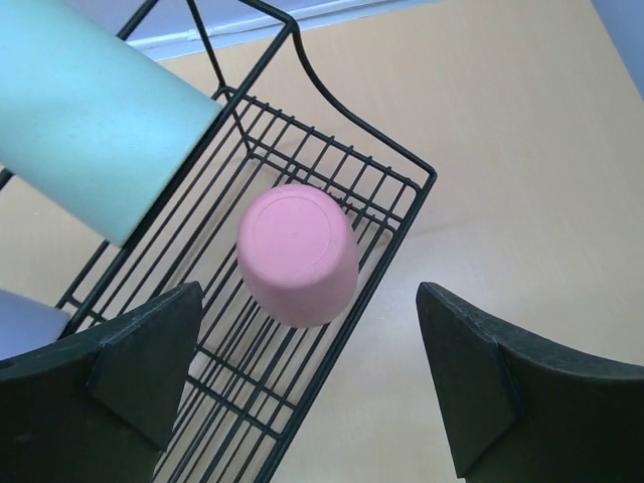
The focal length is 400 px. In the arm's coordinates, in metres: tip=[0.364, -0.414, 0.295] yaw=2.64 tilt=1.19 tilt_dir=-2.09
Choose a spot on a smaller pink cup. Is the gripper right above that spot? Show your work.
Smaller pink cup: pixel (296, 240)
Spot straight below the gripper: (311, 314)
Gap right in the picture ≈ -0.007 m
Gap up in the picture ≈ 0.030 m
Picture right, in the arm's axes = (cos(yaw), sin(yaw)) = (cos(2.64), sin(2.64)) = (-0.877, 0.481)
Picture up, in the arm's axes = (-sin(yaw), cos(yaw)) = (-0.481, -0.877)
Move = gap right × picture right + gap up × picture up = -0.007 × (-0.877, 0.481) + 0.030 × (-0.481, -0.877) = (-0.008, -0.030) m
Goal = tip + move = (0.364, -0.414) + (-0.008, -0.030) = (0.356, -0.444) m
Length of the move = √((-0.008)² + (-0.030)²) = 0.031 m
Lined up (within 0.02 m)? 0.031 ≥ 0.02, so no
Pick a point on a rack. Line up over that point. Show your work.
Rack: pixel (258, 374)
Spot straight below the gripper: (311, 314)
Gap right in the picture ≈ -0.057 m
Gap up in the picture ≈ -0.033 m
Picture right, in the arm's axes = (cos(yaw), sin(yaw)) = (cos(2.64), sin(2.64)) = (-0.877, 0.481)
Picture up, in the arm's axes = (-sin(yaw), cos(yaw)) = (-0.481, -0.877)
Move = gap right × picture right + gap up × picture up = -0.057 × (-0.877, 0.481) + (-0.033) × (-0.481, -0.877) = (0.066, 0.002) m
Goal = tip + move = (0.364, -0.414) + (0.066, 0.002) = (0.430, -0.412) m
Length of the move = √(0.066² + 0.002²) = 0.066 m
Lined up already (within 0.02 m)? 0.066 ≥ 0.02, so no
